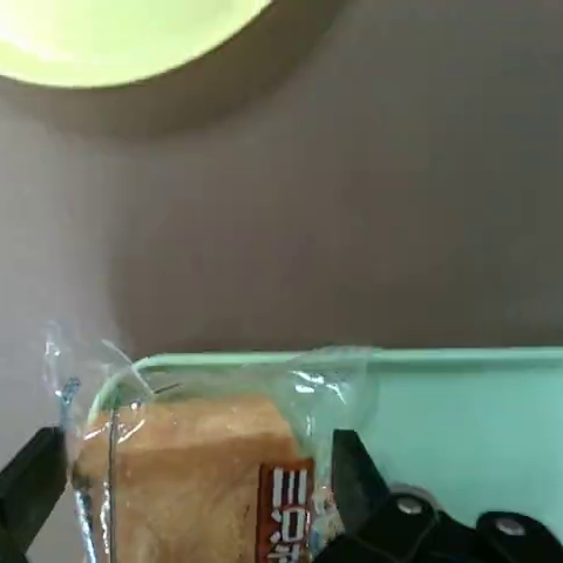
> Should the camera pan right to bring the yellow plate at column 77, row 43 to the centre of the shot?
no
> Would tapping the green tray at column 489, row 428 from the right move it closer to the middle of the image?
yes
